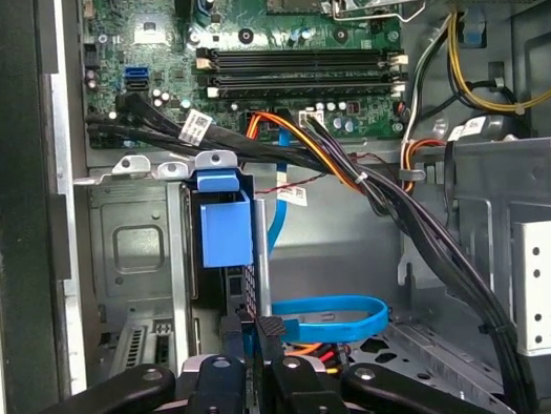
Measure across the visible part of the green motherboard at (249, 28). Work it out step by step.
Actual span ≈ 24.3 cm
Opposite edges: (83, 28), (399, 28)
Apparent span = 399 − 83 = 316 px
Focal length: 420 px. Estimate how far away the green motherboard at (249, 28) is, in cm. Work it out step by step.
Distance from the camera = focal length × actual span / apparent span = 420 × 24.3 / 316 = 32.3 cm
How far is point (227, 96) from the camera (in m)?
0.304
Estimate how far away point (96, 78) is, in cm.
29.7
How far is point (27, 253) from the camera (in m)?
0.148
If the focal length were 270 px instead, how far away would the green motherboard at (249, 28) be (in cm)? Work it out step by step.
Distance from the camera = focal length × actual span / apparent span = 270 × 24.3 / 316 = 20.8 cm
